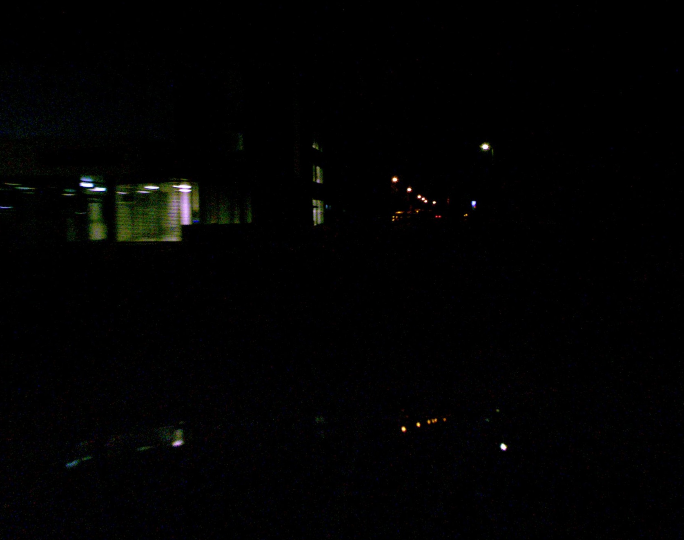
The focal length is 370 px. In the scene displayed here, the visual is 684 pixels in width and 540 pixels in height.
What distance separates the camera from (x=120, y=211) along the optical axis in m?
20.4

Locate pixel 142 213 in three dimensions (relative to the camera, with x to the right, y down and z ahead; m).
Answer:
(-10.29, -3.15, 20.11)

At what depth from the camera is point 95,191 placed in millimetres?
22582

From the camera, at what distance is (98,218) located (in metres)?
20.9

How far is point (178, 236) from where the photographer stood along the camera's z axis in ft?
64.5

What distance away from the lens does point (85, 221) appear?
1944 centimetres

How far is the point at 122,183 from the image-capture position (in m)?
19.7

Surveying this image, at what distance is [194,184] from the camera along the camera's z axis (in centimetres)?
1969

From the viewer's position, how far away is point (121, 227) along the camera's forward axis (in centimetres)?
2060

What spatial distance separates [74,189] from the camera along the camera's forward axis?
61.4ft

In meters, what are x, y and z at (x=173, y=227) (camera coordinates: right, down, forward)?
(-8.54, -2.36, 19.77)

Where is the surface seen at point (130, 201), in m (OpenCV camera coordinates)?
(-11.06, -3.81, 20.24)
